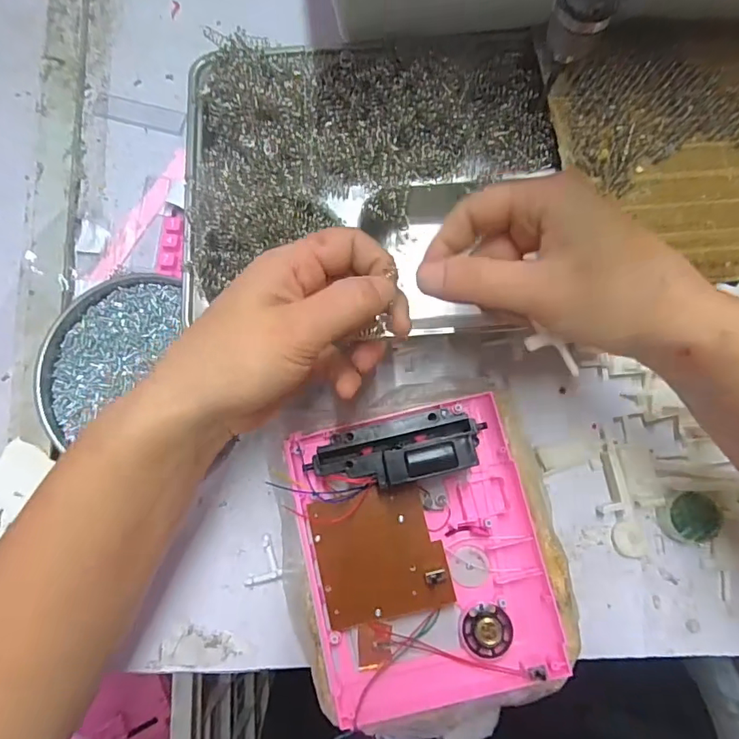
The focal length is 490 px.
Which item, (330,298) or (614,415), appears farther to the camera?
(614,415)

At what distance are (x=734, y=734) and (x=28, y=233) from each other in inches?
38.24

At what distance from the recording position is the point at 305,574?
0.290m

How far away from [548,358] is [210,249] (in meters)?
0.239

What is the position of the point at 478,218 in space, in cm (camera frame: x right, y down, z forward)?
(5.3, -7.3, 23.8)

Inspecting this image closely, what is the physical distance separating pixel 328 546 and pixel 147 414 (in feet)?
0.460

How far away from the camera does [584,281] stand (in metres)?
0.202

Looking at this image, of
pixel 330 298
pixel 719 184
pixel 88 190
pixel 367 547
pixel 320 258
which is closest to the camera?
pixel 330 298

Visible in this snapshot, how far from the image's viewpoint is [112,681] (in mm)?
561

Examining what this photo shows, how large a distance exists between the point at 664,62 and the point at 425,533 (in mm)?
360

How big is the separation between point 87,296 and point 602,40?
39.7cm

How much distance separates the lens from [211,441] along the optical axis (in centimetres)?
23.3

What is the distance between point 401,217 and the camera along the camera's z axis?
1.106 ft

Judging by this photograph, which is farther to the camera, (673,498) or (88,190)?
(88,190)

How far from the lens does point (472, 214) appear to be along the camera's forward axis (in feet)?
0.784

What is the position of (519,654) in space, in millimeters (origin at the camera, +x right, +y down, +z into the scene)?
(87, 164, 283)

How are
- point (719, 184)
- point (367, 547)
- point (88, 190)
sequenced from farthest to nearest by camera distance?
1. point (88, 190)
2. point (719, 184)
3. point (367, 547)

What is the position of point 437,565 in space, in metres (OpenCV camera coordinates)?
(0.040, 0.114, 0.285)

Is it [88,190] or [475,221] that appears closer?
[475,221]

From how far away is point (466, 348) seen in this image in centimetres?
34.8

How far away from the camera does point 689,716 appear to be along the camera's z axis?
378mm

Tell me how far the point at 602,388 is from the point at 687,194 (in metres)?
0.138

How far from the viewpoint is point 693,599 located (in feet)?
1.034
